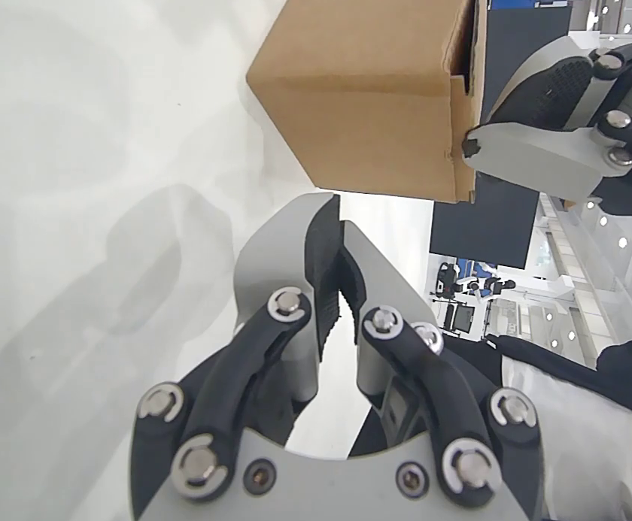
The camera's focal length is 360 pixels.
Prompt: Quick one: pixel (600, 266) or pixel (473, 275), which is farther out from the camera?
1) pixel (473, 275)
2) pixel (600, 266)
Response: 1

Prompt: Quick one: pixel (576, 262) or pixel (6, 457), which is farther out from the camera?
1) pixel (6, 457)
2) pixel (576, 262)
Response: 2

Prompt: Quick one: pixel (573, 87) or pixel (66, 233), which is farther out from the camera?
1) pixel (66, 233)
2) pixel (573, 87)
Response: 2

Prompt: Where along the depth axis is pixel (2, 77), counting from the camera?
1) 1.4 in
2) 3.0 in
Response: 2

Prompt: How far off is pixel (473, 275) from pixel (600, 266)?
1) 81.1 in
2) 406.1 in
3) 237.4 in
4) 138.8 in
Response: 1

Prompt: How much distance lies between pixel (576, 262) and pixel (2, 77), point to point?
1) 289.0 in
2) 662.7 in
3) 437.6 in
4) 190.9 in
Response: 1

